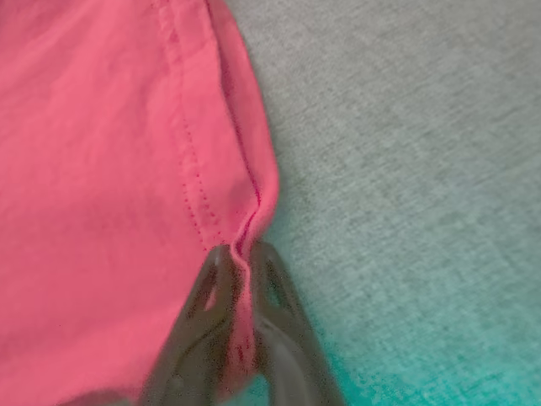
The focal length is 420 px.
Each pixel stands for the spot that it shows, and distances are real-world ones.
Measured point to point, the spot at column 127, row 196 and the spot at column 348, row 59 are 7 centimetres apart.
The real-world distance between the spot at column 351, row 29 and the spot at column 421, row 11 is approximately 2 centimetres.
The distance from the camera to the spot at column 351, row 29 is 13 centimetres.
